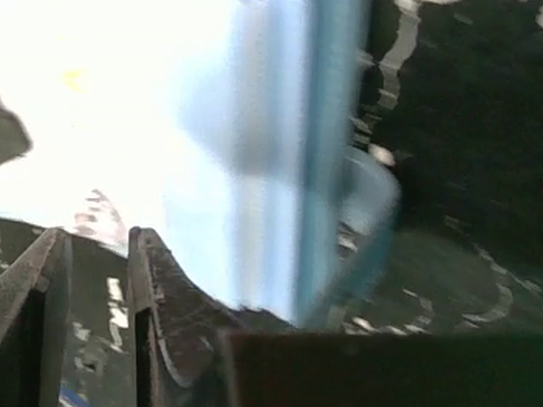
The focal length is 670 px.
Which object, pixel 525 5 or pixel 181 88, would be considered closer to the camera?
pixel 525 5

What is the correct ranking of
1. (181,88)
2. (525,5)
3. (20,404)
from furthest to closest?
1. (181,88)
2. (525,5)
3. (20,404)

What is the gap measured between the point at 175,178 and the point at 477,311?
0.08 metres

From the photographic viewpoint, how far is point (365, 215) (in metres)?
0.17

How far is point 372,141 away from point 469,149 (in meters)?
0.02

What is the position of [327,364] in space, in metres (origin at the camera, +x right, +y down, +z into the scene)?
(0.003, 0.008, 0.035)

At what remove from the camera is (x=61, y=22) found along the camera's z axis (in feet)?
0.58

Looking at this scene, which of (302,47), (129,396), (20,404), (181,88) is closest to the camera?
(20,404)

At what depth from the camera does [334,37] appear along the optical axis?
145 millimetres

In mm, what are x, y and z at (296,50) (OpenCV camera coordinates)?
(5, -33, 146)

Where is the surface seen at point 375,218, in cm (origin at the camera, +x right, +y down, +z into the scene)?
(2.3, 0.3, 16.5)

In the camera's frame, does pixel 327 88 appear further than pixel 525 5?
Yes

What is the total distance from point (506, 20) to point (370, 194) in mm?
50

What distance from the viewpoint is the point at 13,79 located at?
19.7cm

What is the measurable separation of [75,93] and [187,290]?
10.8 centimetres

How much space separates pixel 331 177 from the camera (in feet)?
0.53

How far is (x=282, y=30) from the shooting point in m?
0.14

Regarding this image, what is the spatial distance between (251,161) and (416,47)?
0.05m

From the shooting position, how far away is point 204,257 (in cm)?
19.7

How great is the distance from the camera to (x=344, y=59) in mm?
147

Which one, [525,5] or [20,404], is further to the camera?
[525,5]

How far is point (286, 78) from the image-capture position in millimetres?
151

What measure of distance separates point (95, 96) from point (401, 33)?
0.289ft
